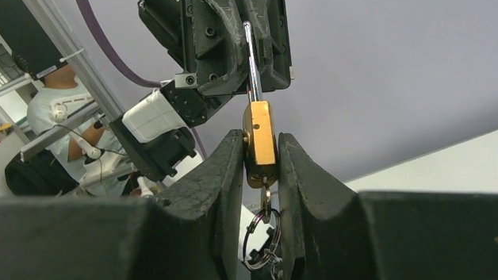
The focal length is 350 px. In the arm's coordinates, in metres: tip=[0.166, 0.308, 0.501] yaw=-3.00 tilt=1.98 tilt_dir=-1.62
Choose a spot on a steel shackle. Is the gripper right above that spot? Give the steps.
Steel shackle: at (251, 65)
Spot straight below the gripper: below the picture
Gap right in the picture: about 0.009 m
Gap up in the picture: about 0.008 m
Picture right, in the arm's axes = (cos(yaw), sin(yaw)) = (cos(-3.00), sin(-3.00)) = (-0.990, -0.141)
Picture up, in the arm's axes = (-sin(yaw), cos(yaw)) = (0.141, -0.990)
Move = gap right * picture right + gap up * picture up = 0.009 * (-0.990, -0.141) + 0.008 * (0.141, -0.990) = (-0.008, -0.009) m
Target = tip + move = (0.166, 0.308) + (-0.008, -0.009) = (0.158, 0.299) m
Distance to move = sqrt((-0.008)^2 + (-0.009)^2) = 0.012 m
Lined up (within 0.02 m)? 0.012 < 0.02, so yes
